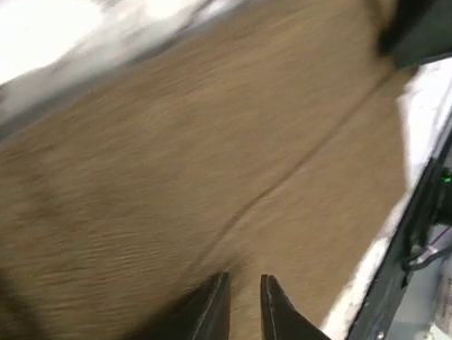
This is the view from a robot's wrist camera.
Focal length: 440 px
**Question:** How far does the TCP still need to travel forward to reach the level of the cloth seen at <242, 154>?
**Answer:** 3.0 cm

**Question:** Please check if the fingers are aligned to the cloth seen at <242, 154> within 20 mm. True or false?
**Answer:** false

